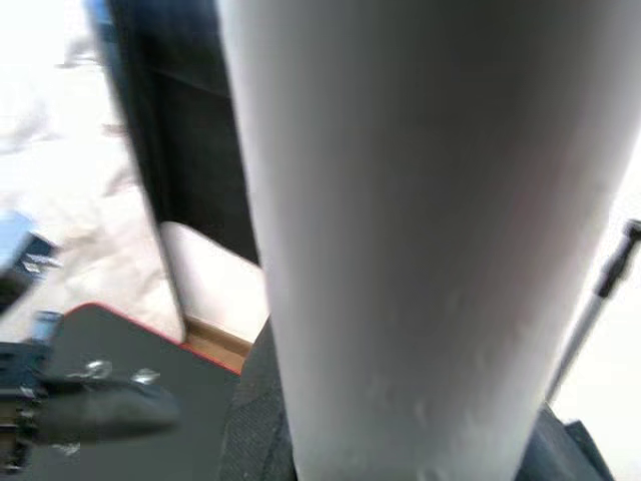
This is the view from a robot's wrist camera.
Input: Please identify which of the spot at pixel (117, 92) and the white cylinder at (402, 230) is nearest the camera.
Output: white cylinder at (402, 230)
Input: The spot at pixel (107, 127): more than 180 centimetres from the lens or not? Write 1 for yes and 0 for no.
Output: 0
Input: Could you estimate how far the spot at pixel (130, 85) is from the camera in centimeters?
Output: 84.4
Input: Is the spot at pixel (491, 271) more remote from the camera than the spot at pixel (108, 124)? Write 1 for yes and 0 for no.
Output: 0
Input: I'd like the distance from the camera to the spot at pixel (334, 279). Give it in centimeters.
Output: 7.1
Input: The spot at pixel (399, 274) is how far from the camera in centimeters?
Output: 6.9
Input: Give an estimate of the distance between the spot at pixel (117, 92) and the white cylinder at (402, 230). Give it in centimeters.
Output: 90.0
